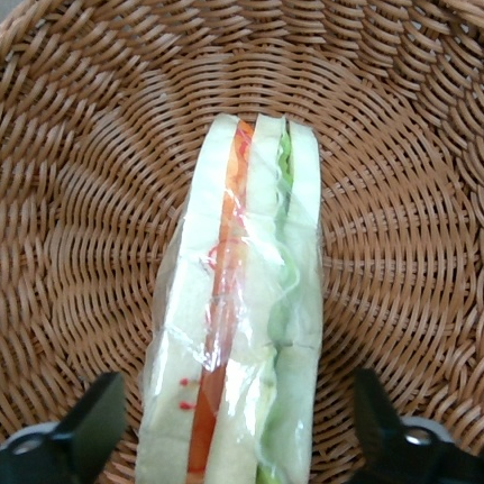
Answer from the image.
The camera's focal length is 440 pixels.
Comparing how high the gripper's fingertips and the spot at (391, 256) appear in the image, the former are lower.
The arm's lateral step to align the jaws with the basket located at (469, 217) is 0.11 m to the right.
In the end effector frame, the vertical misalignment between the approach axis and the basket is 0.05 m up.
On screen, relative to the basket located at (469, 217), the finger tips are lower.
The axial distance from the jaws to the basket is 0.05 m.
